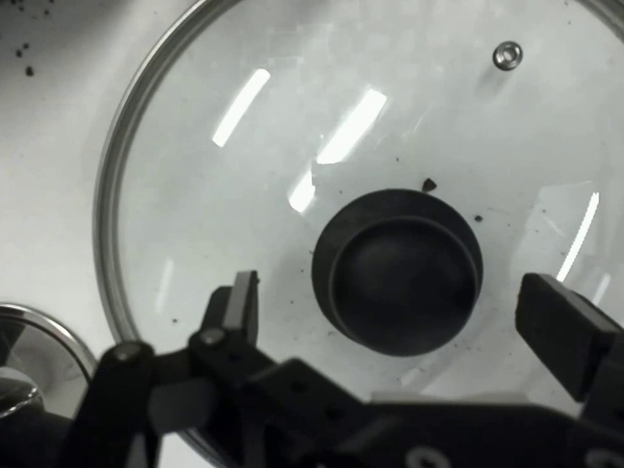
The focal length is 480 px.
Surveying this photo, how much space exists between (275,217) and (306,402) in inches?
5.12

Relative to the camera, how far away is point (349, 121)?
0.20 m

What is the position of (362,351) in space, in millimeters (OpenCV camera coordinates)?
(23, 55, 222)

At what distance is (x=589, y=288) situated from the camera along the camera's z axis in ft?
0.68

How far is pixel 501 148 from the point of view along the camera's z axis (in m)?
0.20

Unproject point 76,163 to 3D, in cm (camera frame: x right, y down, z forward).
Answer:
(-10.6, -3.2, 21.2)

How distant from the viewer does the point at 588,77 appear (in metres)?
0.19

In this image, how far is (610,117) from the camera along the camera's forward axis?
194mm

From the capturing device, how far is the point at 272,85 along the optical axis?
201mm

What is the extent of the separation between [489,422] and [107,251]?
18.0 centimetres

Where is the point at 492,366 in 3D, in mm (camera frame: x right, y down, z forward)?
(81, 60, 218)

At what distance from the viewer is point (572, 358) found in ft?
0.44

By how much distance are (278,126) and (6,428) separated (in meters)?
0.20

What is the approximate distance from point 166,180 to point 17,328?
105 millimetres

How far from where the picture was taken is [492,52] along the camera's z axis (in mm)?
193

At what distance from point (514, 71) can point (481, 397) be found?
14.2 centimetres

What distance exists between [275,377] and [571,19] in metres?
0.18

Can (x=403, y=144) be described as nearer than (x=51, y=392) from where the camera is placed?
Yes

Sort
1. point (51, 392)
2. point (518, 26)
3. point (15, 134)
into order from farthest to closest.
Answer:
point (51, 392) > point (15, 134) > point (518, 26)

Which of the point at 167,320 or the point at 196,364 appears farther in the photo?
the point at 167,320

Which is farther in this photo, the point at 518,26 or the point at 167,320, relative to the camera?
the point at 167,320

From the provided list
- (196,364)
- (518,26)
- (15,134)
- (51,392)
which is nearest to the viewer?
(196,364)

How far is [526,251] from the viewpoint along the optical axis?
0.679 ft
